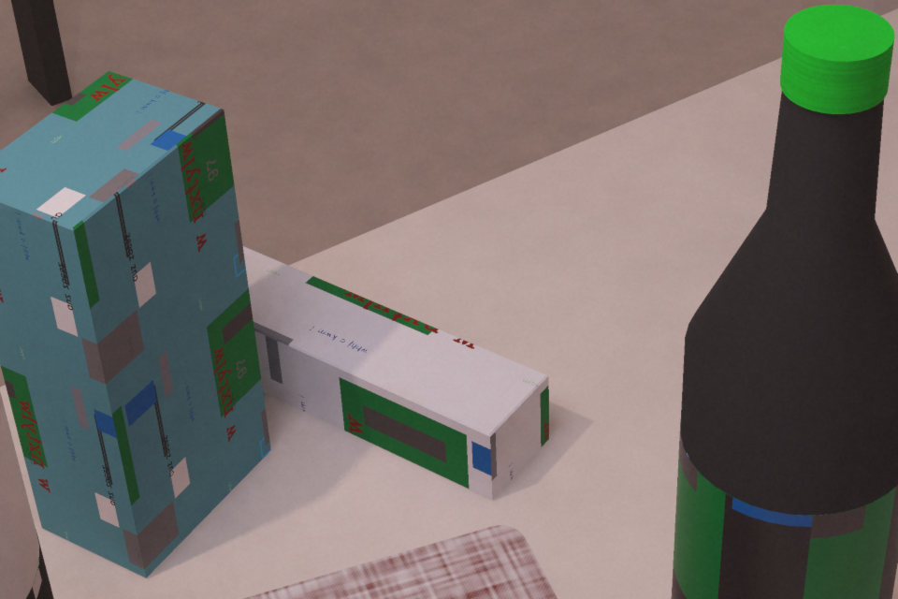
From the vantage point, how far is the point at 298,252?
2.44 metres

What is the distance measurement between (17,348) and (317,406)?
0.16 meters

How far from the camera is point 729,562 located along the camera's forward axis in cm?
61.2

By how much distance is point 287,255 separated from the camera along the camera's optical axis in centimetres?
243.3

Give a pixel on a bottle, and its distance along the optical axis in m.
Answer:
[801, 351], 0.558 m

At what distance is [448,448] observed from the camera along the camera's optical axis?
0.80m

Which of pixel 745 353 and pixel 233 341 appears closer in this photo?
pixel 745 353

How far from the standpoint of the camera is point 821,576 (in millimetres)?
604

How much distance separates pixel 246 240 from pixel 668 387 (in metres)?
1.65

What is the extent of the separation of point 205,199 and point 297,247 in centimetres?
172.0

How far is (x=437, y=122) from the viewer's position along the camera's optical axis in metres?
2.66

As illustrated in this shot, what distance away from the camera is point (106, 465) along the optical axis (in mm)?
744

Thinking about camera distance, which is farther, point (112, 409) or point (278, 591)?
point (278, 591)

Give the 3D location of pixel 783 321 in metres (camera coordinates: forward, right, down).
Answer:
(0.557, 0.099, 0.007)

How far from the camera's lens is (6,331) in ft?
2.39

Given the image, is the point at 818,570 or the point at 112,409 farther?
the point at 112,409

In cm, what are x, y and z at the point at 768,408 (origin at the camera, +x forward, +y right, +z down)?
(56.6, 9.6, 3.3)

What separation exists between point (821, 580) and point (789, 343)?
93 mm
